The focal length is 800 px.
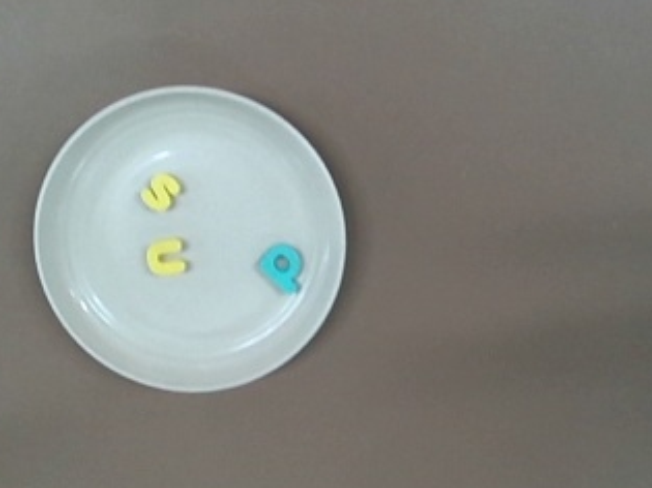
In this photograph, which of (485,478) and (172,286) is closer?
(172,286)

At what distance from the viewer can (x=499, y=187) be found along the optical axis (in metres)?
0.531

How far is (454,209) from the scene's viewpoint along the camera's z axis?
53.3 centimetres

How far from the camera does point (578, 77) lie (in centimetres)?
51.9

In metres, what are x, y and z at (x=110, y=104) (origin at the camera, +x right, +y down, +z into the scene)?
(-0.139, -0.090, 0.514)

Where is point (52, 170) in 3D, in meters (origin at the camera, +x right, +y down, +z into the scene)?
(-0.170, -0.046, 0.492)

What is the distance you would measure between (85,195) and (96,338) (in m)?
0.095

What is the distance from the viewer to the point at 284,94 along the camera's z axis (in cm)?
51.6

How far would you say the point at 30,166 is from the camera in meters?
0.521

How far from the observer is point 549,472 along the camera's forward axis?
1.869ft

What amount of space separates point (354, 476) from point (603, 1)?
0.359 meters

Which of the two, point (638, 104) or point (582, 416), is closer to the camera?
point (638, 104)

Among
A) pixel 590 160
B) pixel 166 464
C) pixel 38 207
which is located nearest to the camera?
pixel 38 207

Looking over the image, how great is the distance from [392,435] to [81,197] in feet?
0.874

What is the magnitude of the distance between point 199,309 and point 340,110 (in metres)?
0.161

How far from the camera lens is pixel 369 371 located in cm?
55.3

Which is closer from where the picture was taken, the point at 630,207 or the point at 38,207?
the point at 38,207

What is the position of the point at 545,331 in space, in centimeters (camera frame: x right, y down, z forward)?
(15.0, 6.0, 55.0)

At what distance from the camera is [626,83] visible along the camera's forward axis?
521 mm

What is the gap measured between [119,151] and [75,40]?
0.248ft

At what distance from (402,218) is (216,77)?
0.498 ft

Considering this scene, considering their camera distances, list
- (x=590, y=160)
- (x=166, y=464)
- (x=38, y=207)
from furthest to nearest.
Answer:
(x=166, y=464), (x=590, y=160), (x=38, y=207)

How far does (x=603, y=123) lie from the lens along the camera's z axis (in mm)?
525
